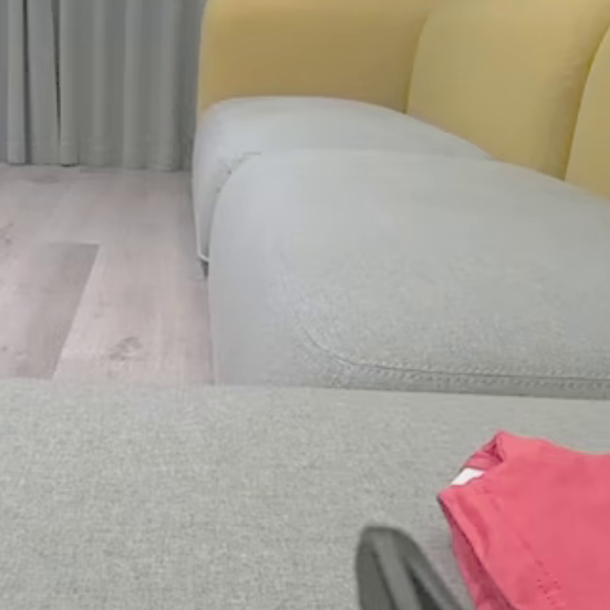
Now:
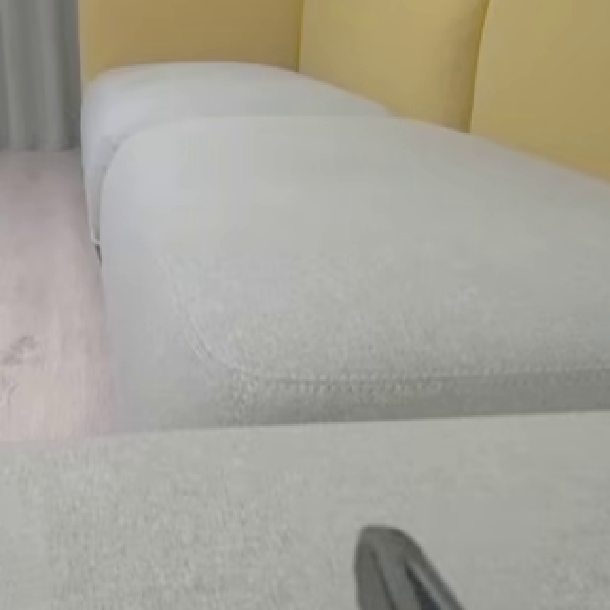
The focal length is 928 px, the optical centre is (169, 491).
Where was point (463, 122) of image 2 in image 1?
[558, 169]
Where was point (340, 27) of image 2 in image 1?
[449, 74]
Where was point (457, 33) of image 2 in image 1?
[560, 87]
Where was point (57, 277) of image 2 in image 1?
[162, 287]
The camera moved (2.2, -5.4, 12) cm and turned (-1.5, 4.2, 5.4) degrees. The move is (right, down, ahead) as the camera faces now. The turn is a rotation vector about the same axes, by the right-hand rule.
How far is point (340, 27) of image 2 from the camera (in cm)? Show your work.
In image 1: (449, 74)
Lens distortion: small
Corrected for the turn = (449, 74) rotated by (1.5, -4.2, -5.4) degrees = (338, 31)
Parallax in y = 31 - 27 = 4 px, too small to triangulate
Estimated depth ≈ 217.6 cm
